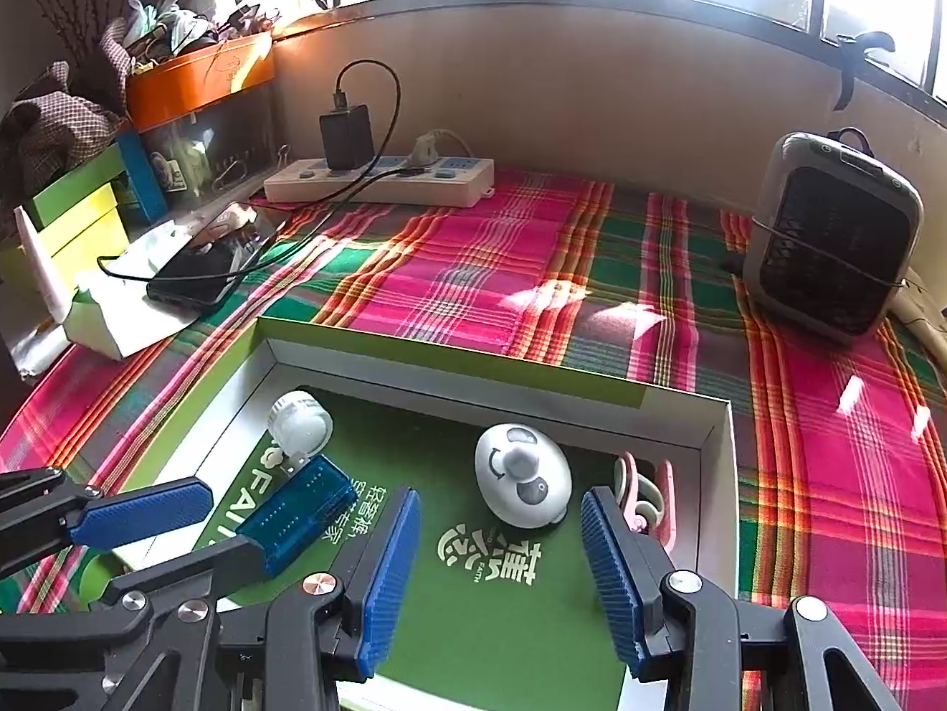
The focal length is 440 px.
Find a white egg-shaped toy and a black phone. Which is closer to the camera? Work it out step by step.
White egg-shaped toy: at (521, 468), depth ≈ 16.4 cm
Black phone: at (234, 241), depth ≈ 32.4 cm
Depths: 16.4 < 32.4
Closer: white egg-shaped toy
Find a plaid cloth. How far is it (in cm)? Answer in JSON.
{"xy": [864, 506], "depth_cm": 16.5}
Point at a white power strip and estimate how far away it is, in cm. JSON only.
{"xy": [449, 182], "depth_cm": 36.5}
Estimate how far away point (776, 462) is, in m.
0.188
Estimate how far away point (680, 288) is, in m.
0.289
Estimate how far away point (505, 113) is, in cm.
42.0
